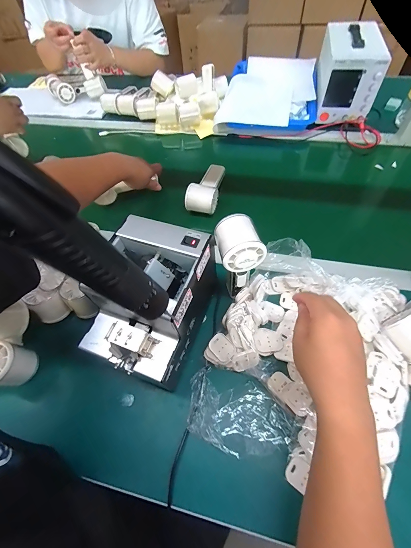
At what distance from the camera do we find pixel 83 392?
0.388 metres

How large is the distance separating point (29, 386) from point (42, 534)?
0.224 metres

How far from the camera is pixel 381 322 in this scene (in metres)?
0.375

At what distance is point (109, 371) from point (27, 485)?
0.176 meters

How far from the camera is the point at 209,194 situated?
51.1cm

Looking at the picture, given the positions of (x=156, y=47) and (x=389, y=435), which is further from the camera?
(x=156, y=47)

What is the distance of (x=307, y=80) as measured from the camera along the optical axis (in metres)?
0.740

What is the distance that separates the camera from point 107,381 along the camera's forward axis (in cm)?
38.9

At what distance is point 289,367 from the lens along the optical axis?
36.7 cm

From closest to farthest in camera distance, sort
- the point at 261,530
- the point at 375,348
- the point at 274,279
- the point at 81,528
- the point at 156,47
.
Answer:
1. the point at 81,528
2. the point at 261,530
3. the point at 375,348
4. the point at 274,279
5. the point at 156,47

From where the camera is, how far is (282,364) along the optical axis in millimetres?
372

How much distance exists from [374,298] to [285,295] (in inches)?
5.02

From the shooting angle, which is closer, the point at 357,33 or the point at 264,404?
the point at 264,404

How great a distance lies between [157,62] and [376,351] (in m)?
1.234

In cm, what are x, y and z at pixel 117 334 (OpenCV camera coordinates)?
(-10.7, 7.3, 30.9)

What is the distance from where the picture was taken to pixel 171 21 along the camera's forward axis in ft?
6.057

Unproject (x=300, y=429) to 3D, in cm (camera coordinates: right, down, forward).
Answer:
(11.9, 19.8, 32.6)

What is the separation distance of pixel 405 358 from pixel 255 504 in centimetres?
26.0

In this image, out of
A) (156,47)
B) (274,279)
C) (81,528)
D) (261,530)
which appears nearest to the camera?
(81,528)

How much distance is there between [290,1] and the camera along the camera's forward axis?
1.569 metres

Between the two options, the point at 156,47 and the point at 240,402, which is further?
the point at 156,47

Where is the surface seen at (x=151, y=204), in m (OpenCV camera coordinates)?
(-0.138, -0.174, 0.649)

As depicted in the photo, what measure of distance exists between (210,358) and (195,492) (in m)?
0.155
